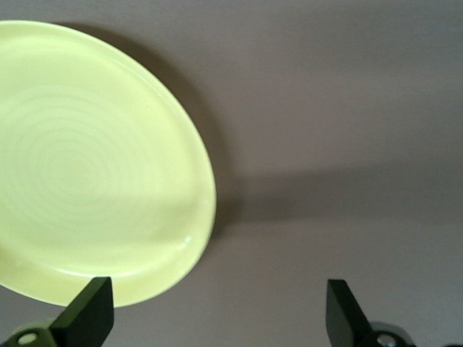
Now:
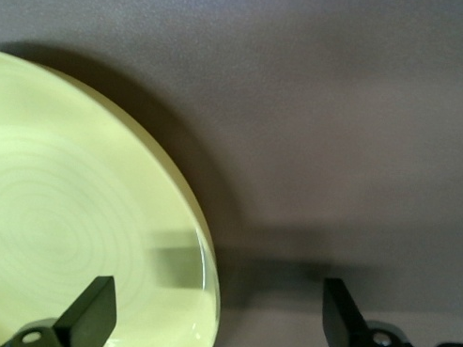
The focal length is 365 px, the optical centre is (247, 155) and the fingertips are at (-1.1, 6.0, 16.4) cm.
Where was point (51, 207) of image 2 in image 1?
[78, 149]
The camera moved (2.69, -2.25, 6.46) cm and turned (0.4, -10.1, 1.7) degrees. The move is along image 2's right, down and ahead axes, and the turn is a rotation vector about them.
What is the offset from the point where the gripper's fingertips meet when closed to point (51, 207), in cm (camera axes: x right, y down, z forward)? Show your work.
In image 1: (78, 149)
Lens distortion: small
Corrected for the turn = (78, 149) rotated by (-0.4, 10.1, -1.7) degrees = (151, 156)
Disparity in x = 151 - 51 = 100 px
Pixels from centre = 151 - 247 = -96 px
Depth = (focal length · move right - pixels from centre · move ahead) / disparity = (365 · 2.69 - (-96) · 6.46) / 100 = (981.85 - (-620.16)) / 100 = 1602.01 / 100 = 16.0 cm
Right of the camera = (x - centre x) · depth / focal length = (51 - 247) · 16.0 / 365 = -8.6 cm
Down from the camera = (y - centre y) · depth / focal length = (207 - 155) · 16.0 / 365 = 2.3 cm
Offset = (right, down, depth) - fingertips = (-8.6, 2.3, 16.0) - (-1.1, 6.0, 16.4) = (-7.5, -3.7, -0.4) cm
Would the fingertips close on that exact spot? no
